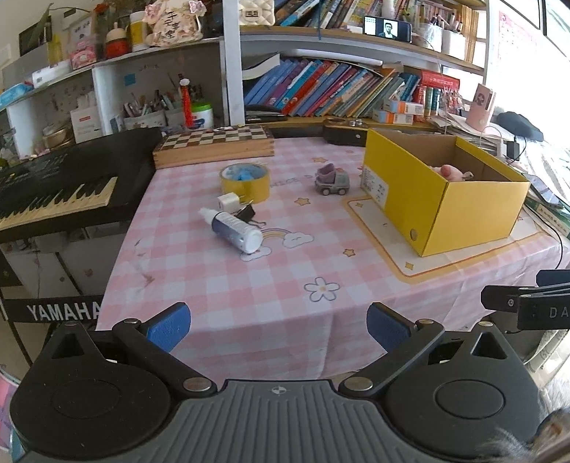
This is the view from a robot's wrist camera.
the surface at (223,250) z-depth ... 36.1 centimetres.
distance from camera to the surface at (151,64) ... 77.4 centimetres.
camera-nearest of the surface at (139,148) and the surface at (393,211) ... The surface at (393,211).
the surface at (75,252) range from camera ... 87.9 centimetres.
